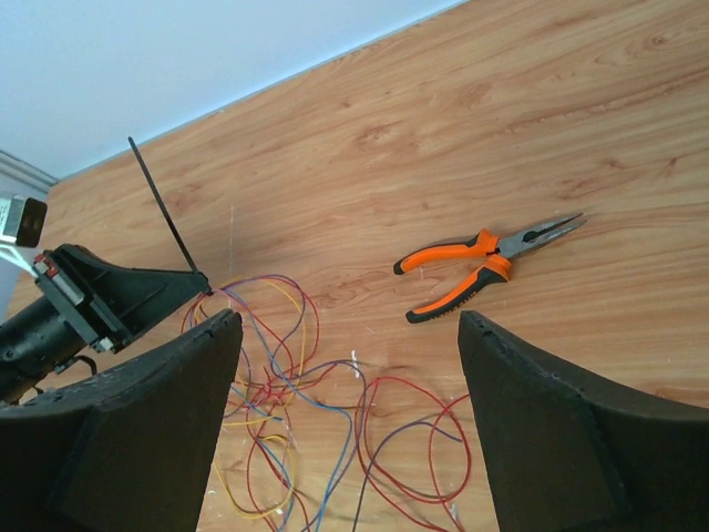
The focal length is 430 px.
lens-to-point <296, 486> distance (m): 0.379
point <504, 162> distance from point <203, 30> (m): 0.440
camera depth of point <261, 396> (m): 0.433
point <504, 162> vs point <203, 30> farther: point <203, 30>
point <247, 172> depth (from camera) (m): 0.580
point <451, 82> distance to camera (m): 0.465
distance from camera to point <340, 279> (m): 0.439
distance point <261, 396> to point <247, 172> (m): 0.299
